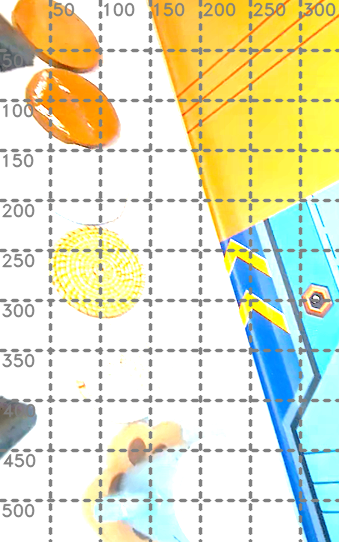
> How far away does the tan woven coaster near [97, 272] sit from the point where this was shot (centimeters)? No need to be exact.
Around 50 centimeters.
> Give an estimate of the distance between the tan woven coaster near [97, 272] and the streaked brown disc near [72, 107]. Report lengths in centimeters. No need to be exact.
Around 22 centimeters.
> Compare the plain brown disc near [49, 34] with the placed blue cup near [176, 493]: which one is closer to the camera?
The placed blue cup.
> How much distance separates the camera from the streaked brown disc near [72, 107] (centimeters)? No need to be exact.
Around 55 centimeters.
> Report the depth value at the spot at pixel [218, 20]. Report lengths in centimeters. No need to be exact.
Around 65 centimeters.
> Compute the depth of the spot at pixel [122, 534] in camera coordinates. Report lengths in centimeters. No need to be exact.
Around 42 centimeters.
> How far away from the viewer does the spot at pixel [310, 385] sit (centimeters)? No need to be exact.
Around 55 centimeters.
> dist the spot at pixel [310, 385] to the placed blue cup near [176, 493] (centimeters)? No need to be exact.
Around 27 centimeters.
